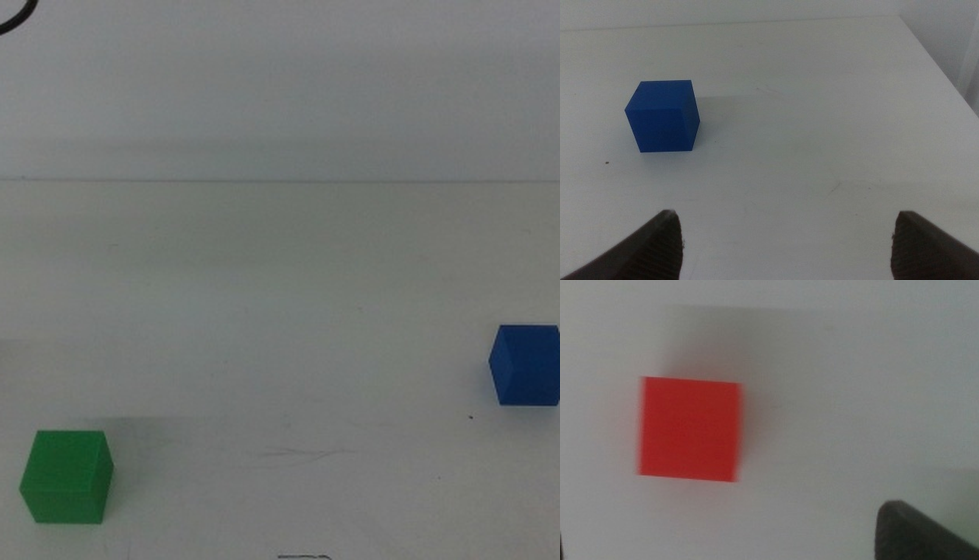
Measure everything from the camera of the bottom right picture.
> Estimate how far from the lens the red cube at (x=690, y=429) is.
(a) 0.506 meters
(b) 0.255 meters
(b)
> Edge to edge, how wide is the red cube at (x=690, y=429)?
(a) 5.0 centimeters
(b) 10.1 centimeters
(a)
